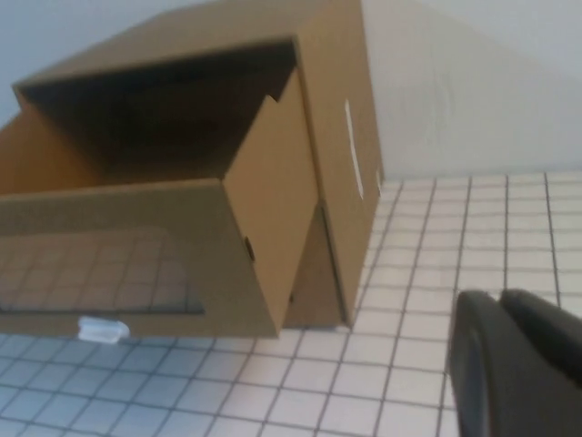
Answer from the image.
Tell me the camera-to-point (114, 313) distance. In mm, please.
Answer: 400
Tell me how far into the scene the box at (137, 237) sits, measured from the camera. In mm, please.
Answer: 344
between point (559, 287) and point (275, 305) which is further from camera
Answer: point (559, 287)
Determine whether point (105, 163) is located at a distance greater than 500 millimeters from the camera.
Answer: Yes
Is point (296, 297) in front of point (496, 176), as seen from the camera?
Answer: Yes
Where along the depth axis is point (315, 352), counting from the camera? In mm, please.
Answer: 534
